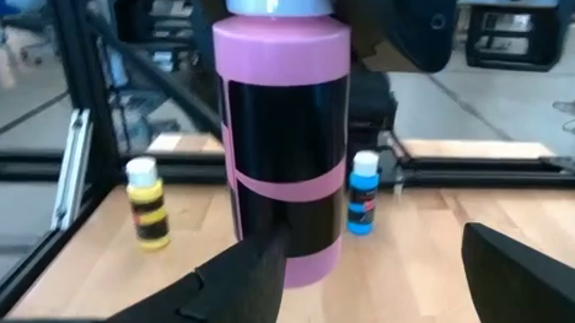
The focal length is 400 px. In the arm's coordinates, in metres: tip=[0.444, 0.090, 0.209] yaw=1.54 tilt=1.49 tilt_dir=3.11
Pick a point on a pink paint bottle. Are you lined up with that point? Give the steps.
Pink paint bottle: at (284, 138)
Where the gripper would land, going straight down: below the picture
Gap right in the picture ≈ -0.025 m
Gap up in the picture ≈ -0.004 m
Picture right, in the arm's axes = (cos(yaw), sin(yaw)) = (cos(1.54), sin(1.54)) = (0.031, 1.000)
Picture up, in the arm's axes = (-sin(yaw), cos(yaw)) = (-1.000, 0.031)
Move = gap right × picture right + gap up × picture up = -0.025 × (0.031, 1.000) + (-0.004) × (-1.000, 0.031) = (0.003, -0.025) m
Goal = tip + move = (0.444, 0.090) + (0.003, -0.025) = (0.447, 0.065) m
Distance to move = √(0.003² + (-0.025)²) = 0.025 m
Lined up (within 0.02 m)? 0.025 ≥ 0.02, so no
